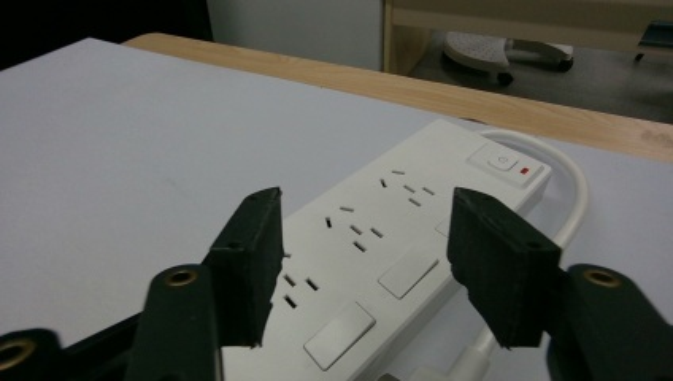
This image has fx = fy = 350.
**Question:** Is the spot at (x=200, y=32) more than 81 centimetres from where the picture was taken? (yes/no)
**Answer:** Yes

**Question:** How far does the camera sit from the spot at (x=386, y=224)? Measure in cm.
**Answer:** 18.3 centimetres

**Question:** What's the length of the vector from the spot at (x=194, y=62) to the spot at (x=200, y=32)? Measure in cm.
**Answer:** 116.4 centimetres

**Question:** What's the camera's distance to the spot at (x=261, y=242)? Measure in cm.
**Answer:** 7.9 centimetres

